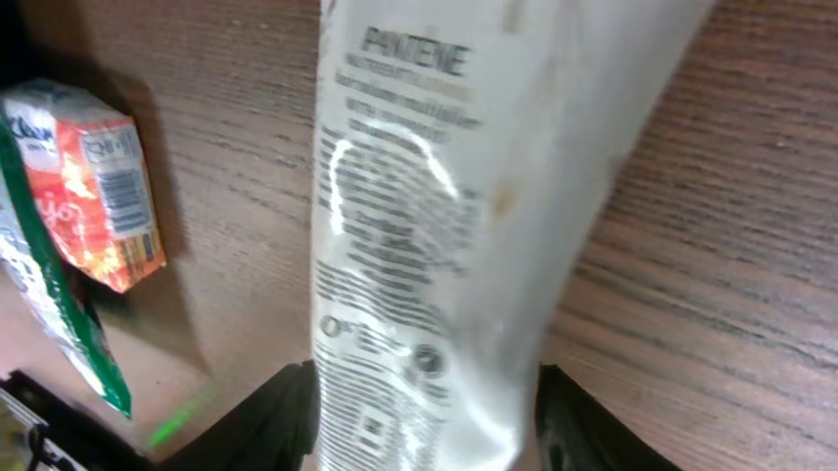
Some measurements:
Q1. Would taping a card over the left half of the image leave the barcode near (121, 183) mostly uncovered? Return JSON.
A1. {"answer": "no"}

Q2. Which of the barcode or the teal plastic packet near (30, 257) has the larger y coordinate if y increases downward in the image? Return JSON.
A2. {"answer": "the teal plastic packet"}

Q3. Bucketing x into two bins where bin 0 is the right half, which does the barcode fall in, column 1 or column 0? Return JSON.
A3. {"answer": "column 1"}

Q4. Using screen coordinates where y increases downward, is the dy needed to move a cursor from the barcode to the teal plastic packet near (30, 257) positive or negative? Return JSON.
A4. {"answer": "positive"}

